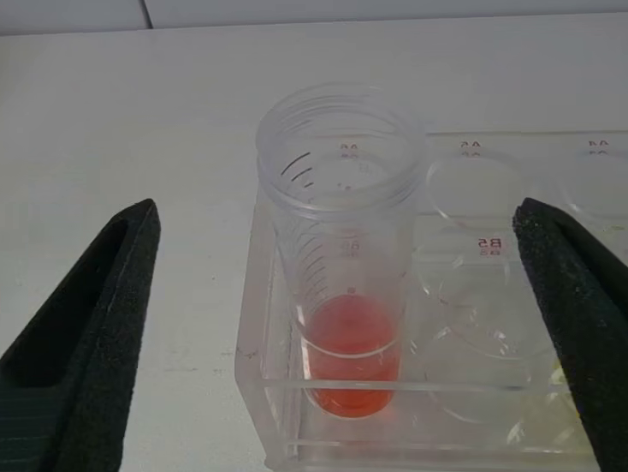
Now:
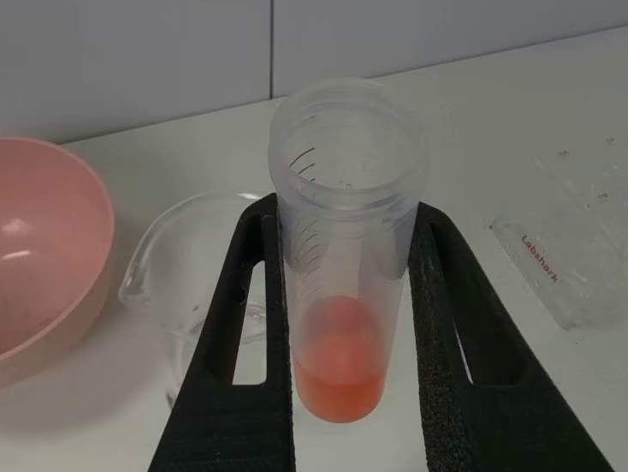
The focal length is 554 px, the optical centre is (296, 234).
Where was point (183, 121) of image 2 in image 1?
[33, 38]
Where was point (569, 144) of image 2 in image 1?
[531, 172]
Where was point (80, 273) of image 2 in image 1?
out of view
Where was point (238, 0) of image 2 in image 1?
out of view
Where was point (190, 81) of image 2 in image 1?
out of view
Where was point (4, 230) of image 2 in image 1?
out of view
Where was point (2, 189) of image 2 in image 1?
out of view
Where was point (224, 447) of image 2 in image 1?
on the gripper
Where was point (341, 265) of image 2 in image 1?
moved
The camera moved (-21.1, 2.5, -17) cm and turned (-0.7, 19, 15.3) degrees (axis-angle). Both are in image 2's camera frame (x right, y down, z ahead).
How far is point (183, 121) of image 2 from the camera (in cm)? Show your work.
Match in image 1: (33, 38)
Lens distortion: small
Without the rotation = (33, 38) rotated by (0.7, -19, -15.3) degrees = (-310, 101)
Shift in x = -310 − 183 = -493 px
Pixels from centre = -310 − 296 = -606 px
Depth = (focal length × move right − pixels from centre × move ahead) ÷ shift = (554 × (-21.1) − (-606) × (-17)) ÷ (-493) = (-11689.4 − 10302) ÷ (-493) = -21991.4 ÷ (-493) = 44.6 cm
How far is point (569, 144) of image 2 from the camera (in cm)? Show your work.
Match in image 1: (531, 172)
Lens distortion: small
Without the rotation = (531, 172) rotated by (0.7, -19, -15.3) degrees = (314, 138)
Shift in x = 314 − 569 = -255 px
Pixels from centre = 314 − 296 = 18 px
Depth = (focal length × move right − pixels from centre × move ahead) ÷ shift = (554 × (-21.1) − 18 × (-17)) ÷ (-255) = (-11689.4 − (-306)) ÷ (-255) = -11383.4 ÷ (-255) = 44.6 cm
